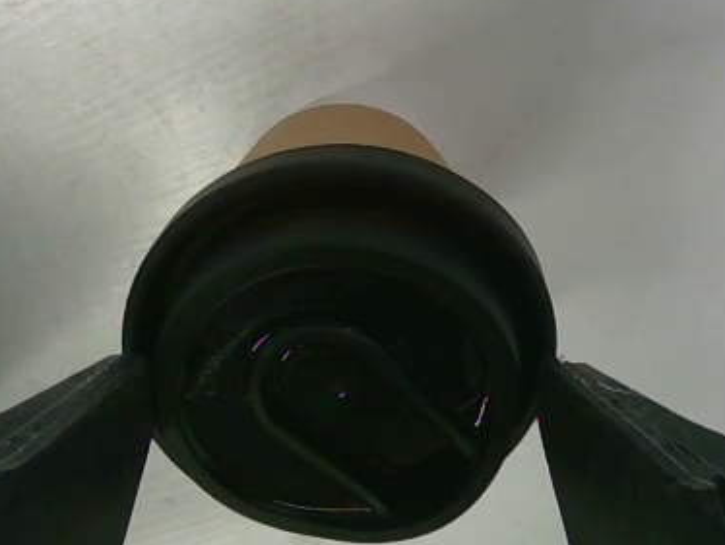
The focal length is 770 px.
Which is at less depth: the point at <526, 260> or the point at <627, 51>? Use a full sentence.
Looking at the point at <526, 260> and the point at <627, 51>, what sits nearer the lens is the point at <526, 260>.
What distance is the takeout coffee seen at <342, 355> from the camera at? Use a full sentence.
Seen from the camera, the takeout coffee seen at <342, 355> lies at a depth of 0.133m.
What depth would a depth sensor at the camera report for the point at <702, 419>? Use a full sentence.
Along the camera's viewing axis, the point at <702, 419> is 0.280m out.
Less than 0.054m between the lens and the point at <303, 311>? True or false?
False
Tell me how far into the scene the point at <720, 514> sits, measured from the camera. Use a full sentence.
The scene depth at the point at <720, 514> is 0.075m.
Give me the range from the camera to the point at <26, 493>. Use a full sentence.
The depth of the point at <26, 493> is 0.088m.
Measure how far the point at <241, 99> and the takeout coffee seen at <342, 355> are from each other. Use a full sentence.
The vector from the point at <241, 99> to the takeout coffee seen at <342, 355> has a length of 0.113m.
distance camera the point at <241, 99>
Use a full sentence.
Looking through the camera, the point at <241, 99> is about 0.220m away.
